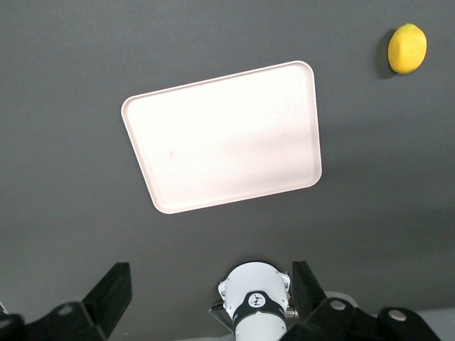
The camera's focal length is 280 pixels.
how long is the cream-white tray at pixel (223, 138) actually, not in the image
No need to be exact.
Answer:
38 cm
In the real world, how wide is the cream-white tray at pixel (223, 138)? No need to be exact.
Answer:
26 cm
